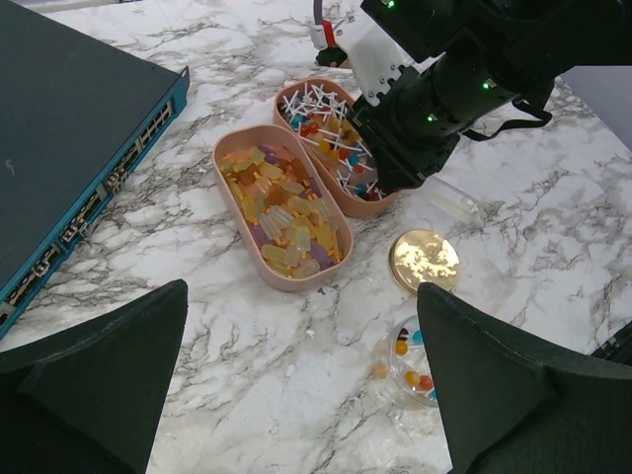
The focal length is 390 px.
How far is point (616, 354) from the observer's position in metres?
0.457

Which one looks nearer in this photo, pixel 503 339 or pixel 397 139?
pixel 503 339

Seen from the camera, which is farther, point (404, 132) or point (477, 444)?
point (404, 132)

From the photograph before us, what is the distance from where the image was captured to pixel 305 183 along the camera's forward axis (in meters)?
0.438

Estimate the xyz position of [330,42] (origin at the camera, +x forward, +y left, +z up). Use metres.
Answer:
(0.322, -0.009, 0.167)

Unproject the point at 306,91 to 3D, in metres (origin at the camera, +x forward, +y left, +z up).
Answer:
(0.490, 0.016, 0.191)

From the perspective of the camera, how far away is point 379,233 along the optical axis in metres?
0.462

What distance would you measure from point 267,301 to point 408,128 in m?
0.216

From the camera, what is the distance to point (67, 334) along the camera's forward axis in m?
0.092

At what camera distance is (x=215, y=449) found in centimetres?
33.2

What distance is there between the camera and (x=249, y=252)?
1.333 feet

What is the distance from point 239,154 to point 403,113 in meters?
0.193

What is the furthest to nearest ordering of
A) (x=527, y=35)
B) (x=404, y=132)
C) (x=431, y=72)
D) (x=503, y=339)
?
(x=404, y=132) → (x=431, y=72) → (x=527, y=35) → (x=503, y=339)

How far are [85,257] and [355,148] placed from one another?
1.059 ft

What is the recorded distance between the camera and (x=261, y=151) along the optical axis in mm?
449

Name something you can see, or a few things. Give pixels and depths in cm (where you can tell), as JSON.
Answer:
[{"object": "round gold lid", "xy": [426, 260], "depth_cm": 44.8}, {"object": "small clear jar", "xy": [410, 360]}]

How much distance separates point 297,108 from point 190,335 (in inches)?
11.51

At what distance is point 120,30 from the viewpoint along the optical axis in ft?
1.701
